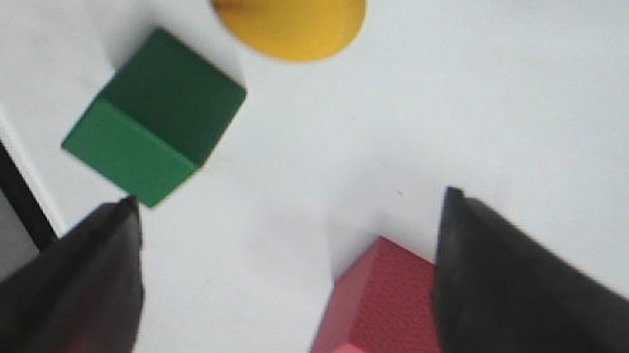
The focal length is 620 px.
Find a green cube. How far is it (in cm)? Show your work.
Location: (155, 118)
Endpoints: (111, 181), (203, 57)
Span in the image = √((203 − 111)² + (181 − 57)²) = 154 px
Physical span ≈ 6.1 cm
Depth = focal length × physical span / span in the image = 620 × 6.1 / 154 = 24.6 cm
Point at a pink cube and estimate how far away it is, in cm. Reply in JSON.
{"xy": [385, 337], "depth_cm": 25.9}
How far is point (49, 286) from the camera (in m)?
0.083
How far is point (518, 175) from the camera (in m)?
0.239
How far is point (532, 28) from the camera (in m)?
0.199
